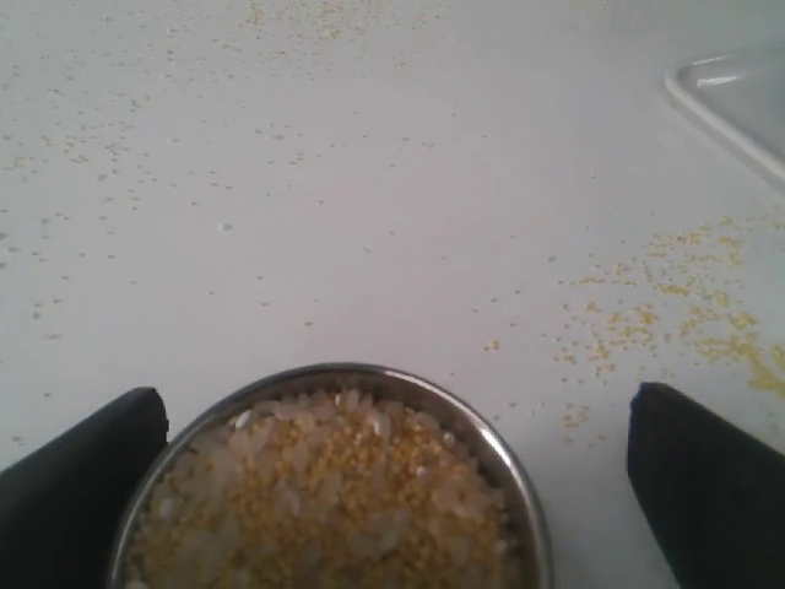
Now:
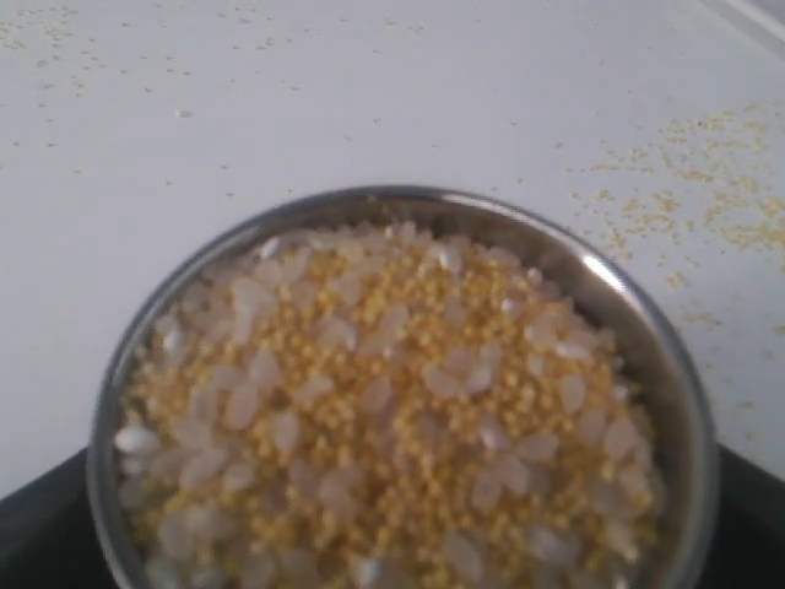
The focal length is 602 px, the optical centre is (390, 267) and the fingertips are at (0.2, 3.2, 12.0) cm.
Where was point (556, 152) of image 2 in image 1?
[549, 265]
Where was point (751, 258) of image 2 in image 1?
[720, 370]
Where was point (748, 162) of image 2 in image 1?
[722, 277]
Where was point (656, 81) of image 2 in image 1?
[641, 197]
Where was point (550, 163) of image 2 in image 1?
[544, 276]
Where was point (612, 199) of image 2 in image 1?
[599, 311]
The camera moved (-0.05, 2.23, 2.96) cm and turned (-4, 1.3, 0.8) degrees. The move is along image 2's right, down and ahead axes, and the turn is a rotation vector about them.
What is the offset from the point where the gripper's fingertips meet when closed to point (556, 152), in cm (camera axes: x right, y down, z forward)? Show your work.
Match in image 1: (549, 265)
Lens distortion: small
With the camera's turn undone = (549, 265) rotated by (4, -1.3, -0.8) degrees = (535, 221)
Shift in y = 221 - 152 = 69 px
Pixels from centre = 221 - 267 = -46 px
Depth = (focal length * move down - pixels from centre * move ahead) / shift = (602 * 2.23 - (-46) * 2.96) / 69 = (1342.46 - (-136.16)) / 69 = 1478.62 / 69 = 21.4 cm
Right of the camera = (x - centre x) * depth / focal length = (556 - 390) * 21.4 / 602 = 5.9 cm
Down from the camera = (y - centre y) * depth / focal length = (152 - 267) * 21.4 / 602 = -4.1 cm
Offset = (right, down, depth) - fingertips = (5.9, -4.1, 21.4) - (0.2, 3.2, 12.0) = (5.7, -7.3, 9.4) cm
Between the fingers? no
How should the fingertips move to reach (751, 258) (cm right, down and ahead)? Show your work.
Match in image 1: (720, 370)
Lens distortion: small
With the camera's turn undone = (720, 370) rotated by (4, -1.3, -0.8) degrees = (701, 322)
Shift in y = 322 - 258 = 64 px
Pixels from centre = 322 - 267 = 55 px
Depth = (focal length * move down - pixels from centre * move ahead) / shift = (602 * 2.23 - 55 * 2.96) / 64 = (1342.46 - 162.8) / 64 = 1179.66 / 64 = 18.4 cm
Right of the camera = (x - centre x) * depth / focal length = (751 - 390) * 18.4 / 602 = 11.0 cm
Down from the camera = (y - centre y) * depth / focal length = (258 - 267) * 18.4 / 602 = -0.3 cm
Offset = (right, down, depth) - fingertips = (11.0, -0.3, 18.4) - (0.2, 3.2, 12.0) = (10.8, -3.5, 6.4) cm
Between the fingers? no
